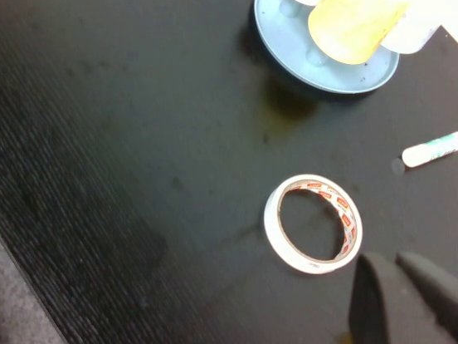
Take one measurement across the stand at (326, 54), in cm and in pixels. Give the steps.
Real size ≈ 16.5 cm
Edge pixels: (253, 7), (377, 88)
Size in the image = √((377 − 253)² + (88 − 7)²) = 148 px
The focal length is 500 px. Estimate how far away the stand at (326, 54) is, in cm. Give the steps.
Depth = focal length × real size ÷ size in the image = 500 × 16.5 ÷ 148 = 55.7 cm
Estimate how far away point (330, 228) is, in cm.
48.3
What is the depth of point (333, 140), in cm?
53.0
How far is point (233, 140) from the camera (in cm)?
49.5
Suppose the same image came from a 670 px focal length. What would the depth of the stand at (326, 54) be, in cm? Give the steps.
Depth = focal length × real size ÷ size in the image = 670 × 16.5 ÷ 148 = 74.7 cm
